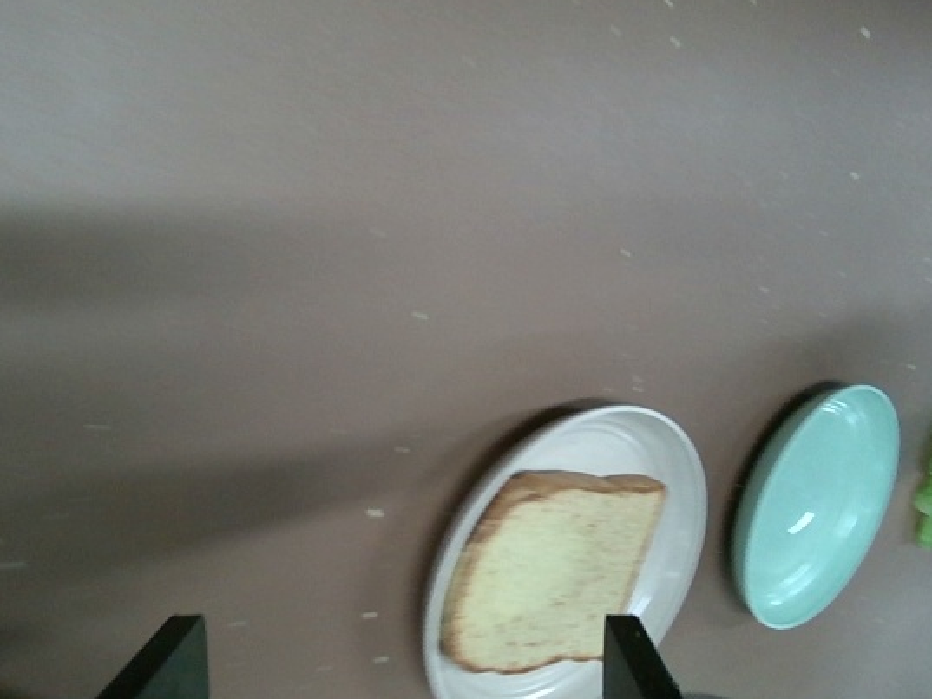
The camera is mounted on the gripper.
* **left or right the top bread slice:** right
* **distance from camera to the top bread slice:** 14in
